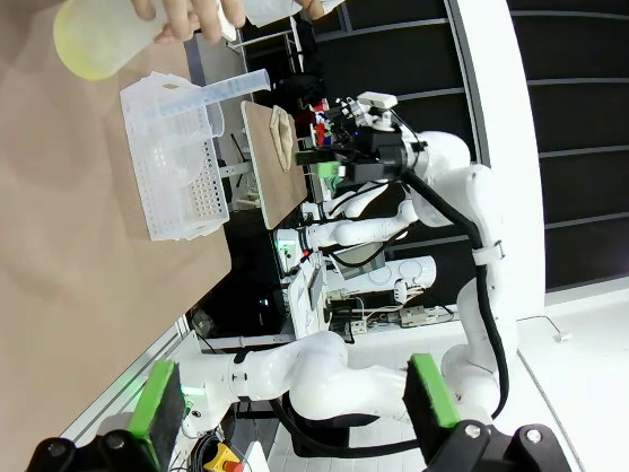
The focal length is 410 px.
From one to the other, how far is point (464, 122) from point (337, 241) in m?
3.57

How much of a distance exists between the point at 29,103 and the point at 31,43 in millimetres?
88

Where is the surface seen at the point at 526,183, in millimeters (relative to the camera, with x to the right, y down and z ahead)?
(2557, -650, 4448)

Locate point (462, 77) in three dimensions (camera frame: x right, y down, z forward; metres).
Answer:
(1.815, -1.945, 4.527)

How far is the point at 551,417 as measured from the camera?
288.3cm

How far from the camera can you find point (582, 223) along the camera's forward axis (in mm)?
4514

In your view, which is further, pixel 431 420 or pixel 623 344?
pixel 623 344

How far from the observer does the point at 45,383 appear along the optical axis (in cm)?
36.8

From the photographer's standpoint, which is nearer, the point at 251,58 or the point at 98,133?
the point at 98,133

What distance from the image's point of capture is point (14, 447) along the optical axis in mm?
294

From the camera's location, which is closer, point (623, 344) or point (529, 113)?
point (623, 344)

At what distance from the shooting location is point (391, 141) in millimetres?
663

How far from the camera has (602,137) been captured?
13.787ft

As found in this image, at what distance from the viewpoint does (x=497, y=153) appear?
4.43 m

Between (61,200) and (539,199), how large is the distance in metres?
5.07

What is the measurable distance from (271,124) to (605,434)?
3.47 meters

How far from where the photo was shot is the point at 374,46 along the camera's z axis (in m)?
4.62

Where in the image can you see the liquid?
[85,46]
